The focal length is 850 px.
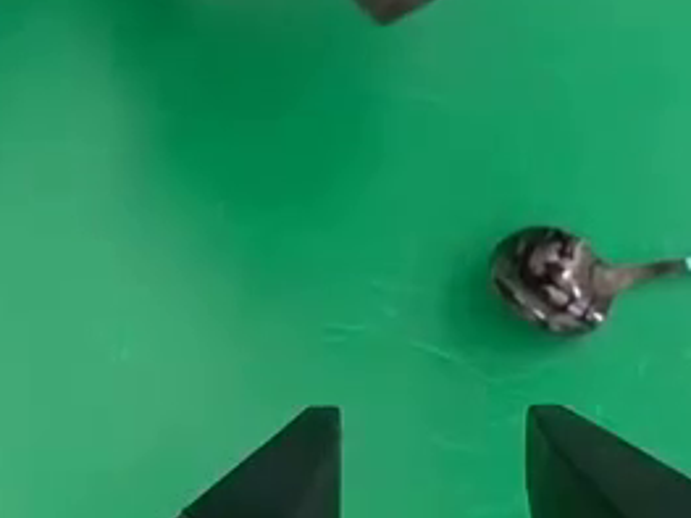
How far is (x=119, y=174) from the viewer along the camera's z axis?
0.980 ft

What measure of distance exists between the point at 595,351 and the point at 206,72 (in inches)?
6.93

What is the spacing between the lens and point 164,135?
30.7cm

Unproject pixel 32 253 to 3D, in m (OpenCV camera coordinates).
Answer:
(-0.103, -0.001, 0.284)

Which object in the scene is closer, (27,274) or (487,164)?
(27,274)

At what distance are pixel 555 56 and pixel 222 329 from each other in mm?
178

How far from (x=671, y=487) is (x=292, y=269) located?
0.742 ft

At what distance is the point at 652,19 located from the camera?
0.367 metres

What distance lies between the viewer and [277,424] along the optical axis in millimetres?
280

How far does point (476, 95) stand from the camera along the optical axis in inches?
13.26

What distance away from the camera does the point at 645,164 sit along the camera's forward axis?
341 mm

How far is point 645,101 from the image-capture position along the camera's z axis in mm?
352

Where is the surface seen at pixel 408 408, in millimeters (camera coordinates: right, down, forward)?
(22, 51, 290)

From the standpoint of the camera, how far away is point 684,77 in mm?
360

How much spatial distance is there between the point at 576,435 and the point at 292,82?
24.9 centimetres

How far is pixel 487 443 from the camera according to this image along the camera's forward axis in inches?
11.45

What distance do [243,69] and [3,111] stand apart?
85mm

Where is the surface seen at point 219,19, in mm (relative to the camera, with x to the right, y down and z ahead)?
(-47, -90, 326)

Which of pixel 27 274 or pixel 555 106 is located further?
pixel 555 106

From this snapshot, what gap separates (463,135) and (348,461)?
0.133m
